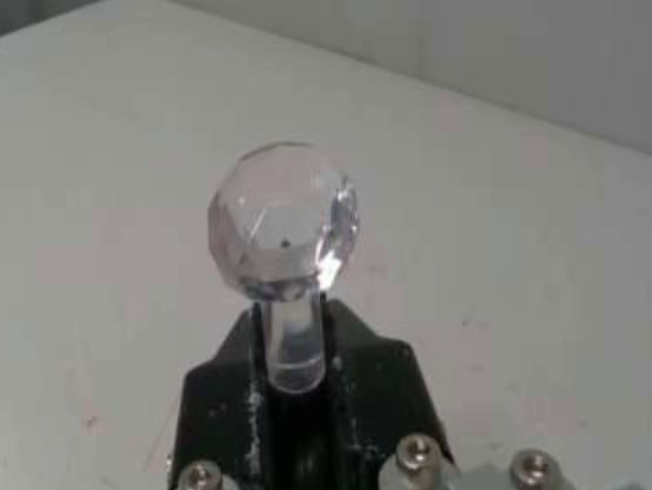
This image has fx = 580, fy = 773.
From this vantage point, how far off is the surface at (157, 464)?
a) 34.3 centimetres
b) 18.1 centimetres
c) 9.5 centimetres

b) 18.1 centimetres

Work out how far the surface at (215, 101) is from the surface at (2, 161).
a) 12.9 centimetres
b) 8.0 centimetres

a) 12.9 centimetres

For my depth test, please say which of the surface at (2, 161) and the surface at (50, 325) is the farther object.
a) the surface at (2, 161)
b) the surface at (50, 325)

a) the surface at (2, 161)

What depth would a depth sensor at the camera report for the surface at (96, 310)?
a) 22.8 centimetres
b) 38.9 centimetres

a) 22.8 centimetres

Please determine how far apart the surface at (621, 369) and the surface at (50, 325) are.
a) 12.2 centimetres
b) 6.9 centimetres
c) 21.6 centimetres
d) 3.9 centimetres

c) 21.6 centimetres

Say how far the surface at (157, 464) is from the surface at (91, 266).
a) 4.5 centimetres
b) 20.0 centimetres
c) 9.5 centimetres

c) 9.5 centimetres

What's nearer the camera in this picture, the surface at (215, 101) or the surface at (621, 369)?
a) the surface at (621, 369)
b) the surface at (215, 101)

a) the surface at (621, 369)

